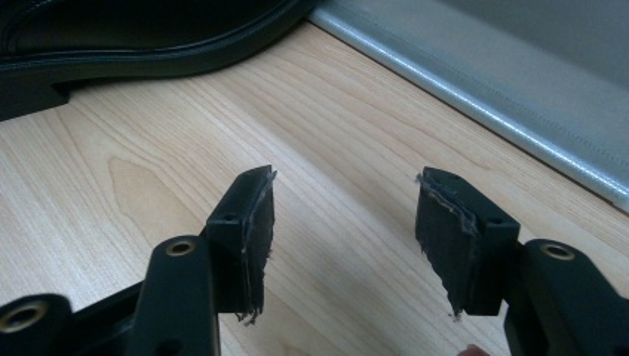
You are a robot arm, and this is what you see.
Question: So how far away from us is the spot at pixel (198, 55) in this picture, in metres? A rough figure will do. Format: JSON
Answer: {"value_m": 0.18}

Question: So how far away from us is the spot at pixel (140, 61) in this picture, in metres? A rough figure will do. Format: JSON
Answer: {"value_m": 0.18}

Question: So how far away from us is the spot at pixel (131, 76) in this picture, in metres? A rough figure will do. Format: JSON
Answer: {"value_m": 0.18}

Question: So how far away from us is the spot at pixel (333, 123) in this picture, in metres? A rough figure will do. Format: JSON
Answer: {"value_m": 0.18}

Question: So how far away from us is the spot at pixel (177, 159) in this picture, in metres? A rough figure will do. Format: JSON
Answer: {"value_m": 0.17}

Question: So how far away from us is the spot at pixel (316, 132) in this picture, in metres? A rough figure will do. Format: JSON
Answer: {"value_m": 0.18}

